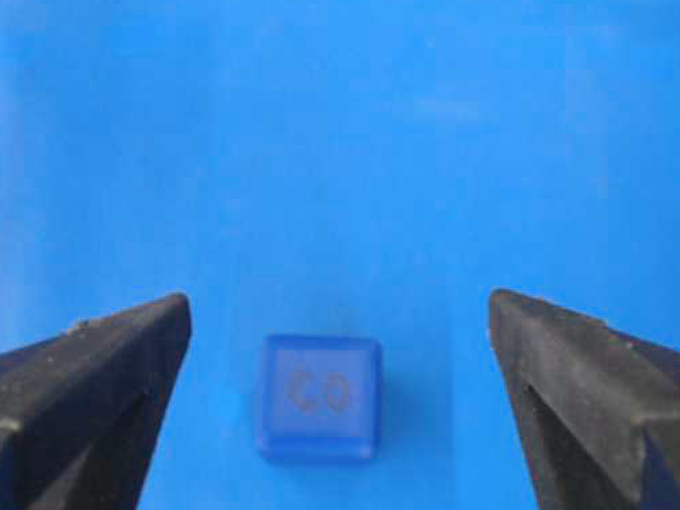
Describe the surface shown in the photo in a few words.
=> A plain, bright blue surface
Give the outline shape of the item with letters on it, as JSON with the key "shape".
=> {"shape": "square"}
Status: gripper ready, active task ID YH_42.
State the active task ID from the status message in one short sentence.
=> The active task ID is YH_42.
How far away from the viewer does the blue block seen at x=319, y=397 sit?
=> About 11 inches.
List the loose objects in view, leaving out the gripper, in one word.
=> Block
